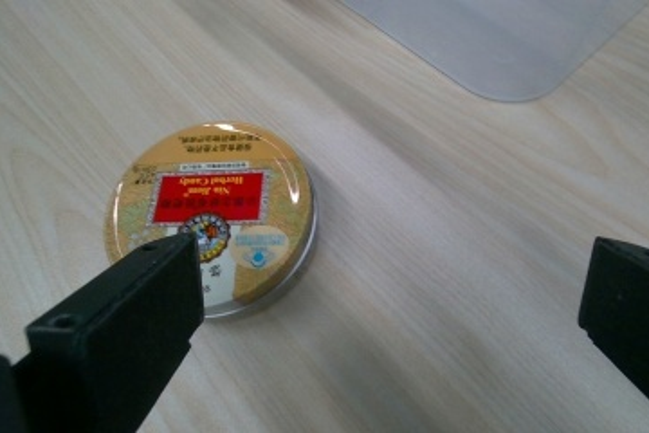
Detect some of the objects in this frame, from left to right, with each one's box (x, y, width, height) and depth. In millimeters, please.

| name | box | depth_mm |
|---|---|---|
| round gold candy tin | [105, 123, 212, 195] | 131 |
| translucent plastic tray | [344, 0, 305, 101] | 186 |

